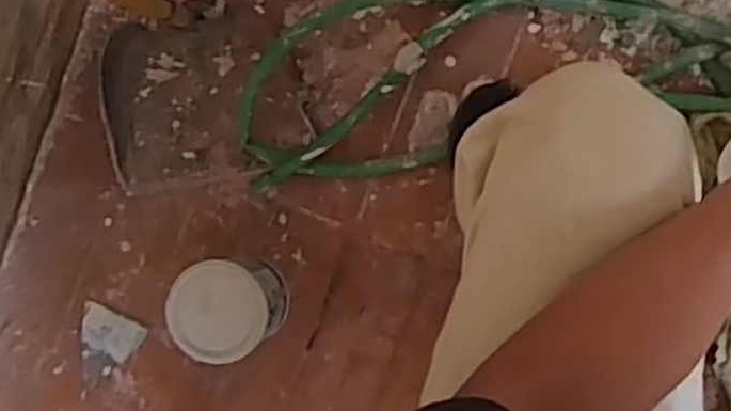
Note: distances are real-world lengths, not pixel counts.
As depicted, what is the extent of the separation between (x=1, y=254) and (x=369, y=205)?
0.483 metres

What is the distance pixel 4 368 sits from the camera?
1114 millimetres

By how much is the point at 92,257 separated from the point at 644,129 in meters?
0.799

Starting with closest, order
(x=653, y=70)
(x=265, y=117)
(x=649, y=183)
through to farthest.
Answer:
(x=649, y=183), (x=653, y=70), (x=265, y=117)

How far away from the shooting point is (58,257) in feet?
3.608

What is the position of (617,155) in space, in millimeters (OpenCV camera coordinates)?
(147, -29, 480)

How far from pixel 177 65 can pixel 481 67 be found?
383mm

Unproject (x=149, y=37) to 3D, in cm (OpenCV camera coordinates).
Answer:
(-26.4, -20.6, 103.4)

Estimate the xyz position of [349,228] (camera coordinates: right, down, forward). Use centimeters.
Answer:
(-1.9, 2.9, 102.1)

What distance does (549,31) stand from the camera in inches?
38.26

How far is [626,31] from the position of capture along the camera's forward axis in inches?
37.17

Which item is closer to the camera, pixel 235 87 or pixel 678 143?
pixel 678 143

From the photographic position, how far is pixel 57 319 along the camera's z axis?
1097 millimetres

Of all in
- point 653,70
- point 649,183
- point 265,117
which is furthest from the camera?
point 265,117

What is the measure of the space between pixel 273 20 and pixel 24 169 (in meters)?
0.370

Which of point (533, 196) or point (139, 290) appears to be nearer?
point (533, 196)

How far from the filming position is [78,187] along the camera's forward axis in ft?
3.534

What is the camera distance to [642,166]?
478mm

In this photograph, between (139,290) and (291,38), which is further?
(139,290)

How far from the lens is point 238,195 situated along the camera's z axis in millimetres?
1046

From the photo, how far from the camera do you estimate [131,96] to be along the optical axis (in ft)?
3.428

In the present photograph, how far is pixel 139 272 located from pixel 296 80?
0.316 metres

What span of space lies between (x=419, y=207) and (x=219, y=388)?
34.1 centimetres
